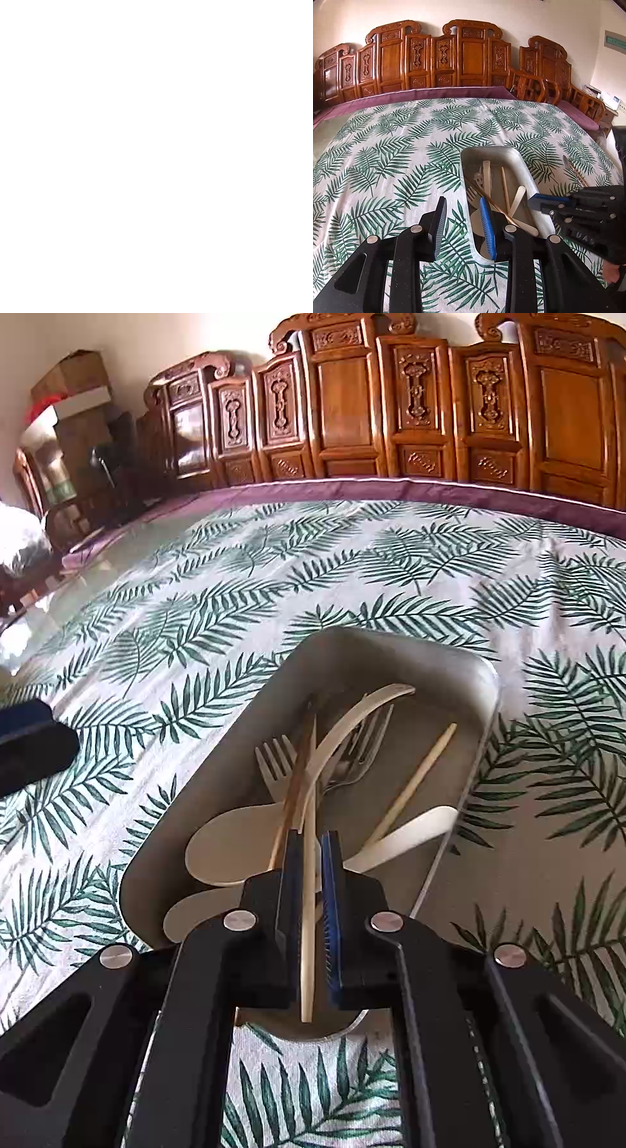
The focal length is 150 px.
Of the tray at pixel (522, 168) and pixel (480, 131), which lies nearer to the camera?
the tray at pixel (522, 168)

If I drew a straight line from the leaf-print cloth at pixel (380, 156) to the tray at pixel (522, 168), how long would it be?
about 33.0 centimetres

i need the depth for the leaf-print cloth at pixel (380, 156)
about 32.2 centimetres

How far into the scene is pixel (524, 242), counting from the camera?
about 6.8 centimetres

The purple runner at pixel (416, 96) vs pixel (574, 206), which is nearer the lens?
pixel (574, 206)

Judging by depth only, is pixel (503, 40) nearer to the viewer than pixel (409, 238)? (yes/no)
no

